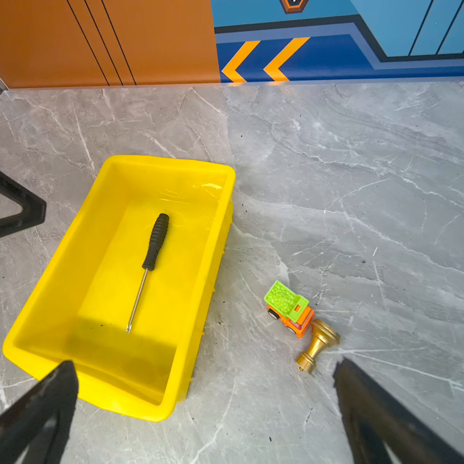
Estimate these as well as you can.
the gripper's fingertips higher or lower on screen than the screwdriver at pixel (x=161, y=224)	lower
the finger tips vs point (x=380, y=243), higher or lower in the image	lower
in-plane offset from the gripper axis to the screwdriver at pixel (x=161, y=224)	6.4 cm to the left, 6.5 cm down
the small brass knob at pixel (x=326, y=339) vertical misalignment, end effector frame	11.0 cm down
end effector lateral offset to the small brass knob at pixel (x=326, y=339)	11.2 cm to the right
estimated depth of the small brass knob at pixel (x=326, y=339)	24.7 cm
